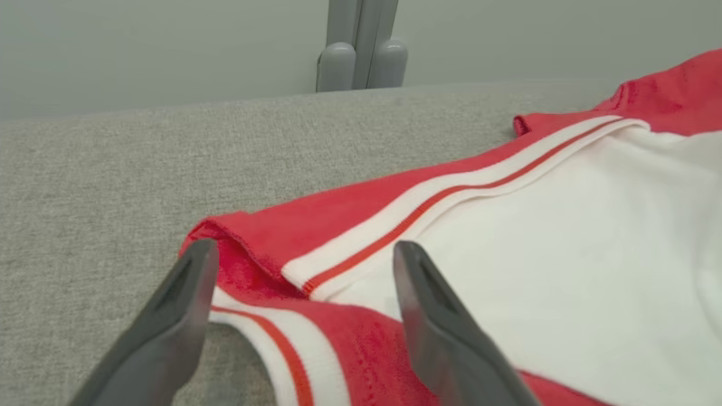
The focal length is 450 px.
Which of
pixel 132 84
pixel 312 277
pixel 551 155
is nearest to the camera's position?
pixel 312 277

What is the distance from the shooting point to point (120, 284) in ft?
0.426

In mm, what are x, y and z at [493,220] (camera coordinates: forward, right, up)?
(171, 48, -6)

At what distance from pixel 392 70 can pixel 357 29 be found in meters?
0.071

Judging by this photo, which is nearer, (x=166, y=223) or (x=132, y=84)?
(x=166, y=223)

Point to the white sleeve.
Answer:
(616,281)

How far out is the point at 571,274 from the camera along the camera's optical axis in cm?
16.1

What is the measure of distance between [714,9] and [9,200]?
2.536 ft

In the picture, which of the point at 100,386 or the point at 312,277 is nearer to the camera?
the point at 100,386

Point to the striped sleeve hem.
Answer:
(310, 391)

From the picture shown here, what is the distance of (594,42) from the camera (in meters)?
0.601

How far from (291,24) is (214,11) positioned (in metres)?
0.080

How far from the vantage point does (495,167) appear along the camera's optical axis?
194mm

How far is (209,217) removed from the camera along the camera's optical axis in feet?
0.484

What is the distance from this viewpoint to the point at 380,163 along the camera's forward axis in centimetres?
18.9

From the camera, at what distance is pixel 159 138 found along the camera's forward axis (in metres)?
0.186

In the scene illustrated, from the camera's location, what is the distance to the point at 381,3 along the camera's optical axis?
48.4 cm

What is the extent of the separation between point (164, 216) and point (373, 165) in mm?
87

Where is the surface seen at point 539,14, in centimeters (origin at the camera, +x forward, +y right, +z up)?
(54.9, 20.2, 21.6)
